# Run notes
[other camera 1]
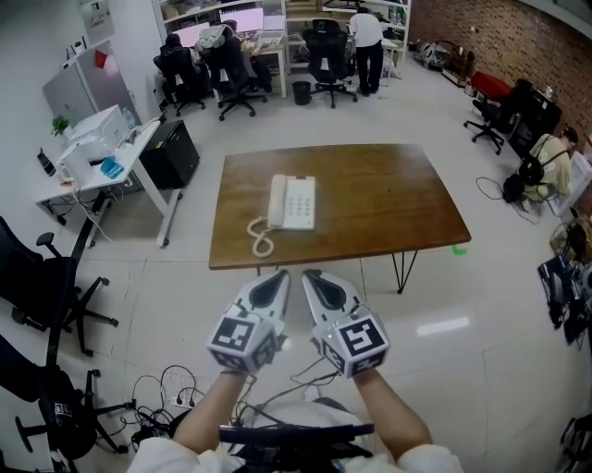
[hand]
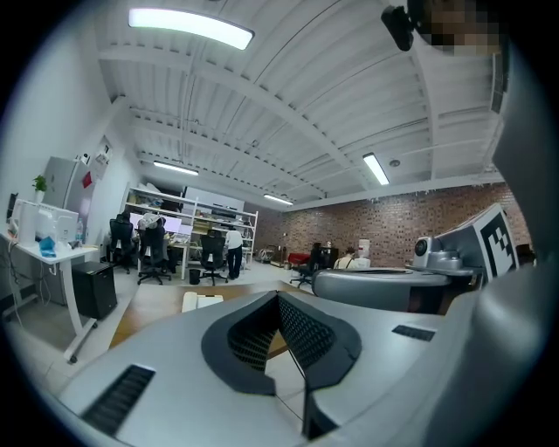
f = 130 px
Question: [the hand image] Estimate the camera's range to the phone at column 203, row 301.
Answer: 0.42 m.

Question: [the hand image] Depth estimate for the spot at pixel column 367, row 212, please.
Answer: 3.08 m.

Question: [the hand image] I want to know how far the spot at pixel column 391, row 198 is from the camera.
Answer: 2.64 m.

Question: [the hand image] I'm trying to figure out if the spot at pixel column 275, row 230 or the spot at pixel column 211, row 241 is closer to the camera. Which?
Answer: The spot at pixel column 211, row 241.

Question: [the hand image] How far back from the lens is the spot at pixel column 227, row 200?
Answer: 6.11 m.

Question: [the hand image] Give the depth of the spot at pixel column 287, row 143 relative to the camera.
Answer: 2.28 m.

